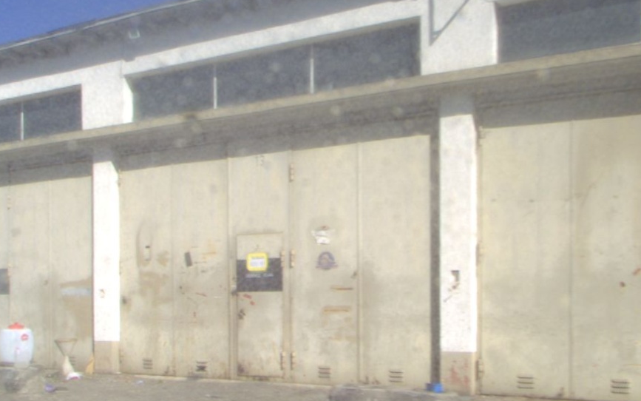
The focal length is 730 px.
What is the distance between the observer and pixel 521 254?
363 inches

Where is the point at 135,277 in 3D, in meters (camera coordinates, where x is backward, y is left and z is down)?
(-11.87, 3.08, 1.22)

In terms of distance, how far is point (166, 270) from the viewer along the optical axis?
38.1ft

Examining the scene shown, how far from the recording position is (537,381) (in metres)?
8.90

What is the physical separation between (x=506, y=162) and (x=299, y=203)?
2.96 metres

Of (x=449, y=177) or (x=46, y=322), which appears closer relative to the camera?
(x=449, y=177)

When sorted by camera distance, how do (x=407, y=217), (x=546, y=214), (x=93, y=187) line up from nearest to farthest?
1. (x=546, y=214)
2. (x=407, y=217)
3. (x=93, y=187)

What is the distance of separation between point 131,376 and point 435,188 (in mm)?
5674

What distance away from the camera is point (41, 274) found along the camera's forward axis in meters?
12.9

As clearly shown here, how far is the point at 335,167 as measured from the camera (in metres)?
10.5

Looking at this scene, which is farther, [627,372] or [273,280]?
[273,280]

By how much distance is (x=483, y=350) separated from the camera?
30.4ft

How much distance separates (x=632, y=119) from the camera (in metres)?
8.86

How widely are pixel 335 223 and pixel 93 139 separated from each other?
185 inches

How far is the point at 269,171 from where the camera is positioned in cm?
1094

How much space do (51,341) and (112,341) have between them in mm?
1571

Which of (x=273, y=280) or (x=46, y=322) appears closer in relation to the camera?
(x=273, y=280)

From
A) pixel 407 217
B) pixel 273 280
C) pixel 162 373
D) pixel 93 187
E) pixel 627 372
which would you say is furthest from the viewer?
pixel 93 187

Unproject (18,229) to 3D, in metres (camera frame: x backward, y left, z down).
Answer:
(-13.23, 5.63, 0.51)

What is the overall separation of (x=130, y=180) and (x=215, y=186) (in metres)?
1.73

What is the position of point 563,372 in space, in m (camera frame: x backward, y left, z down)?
(-8.82, -2.93, 2.01)

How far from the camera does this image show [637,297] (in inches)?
338

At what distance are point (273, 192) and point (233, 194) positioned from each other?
2.38ft
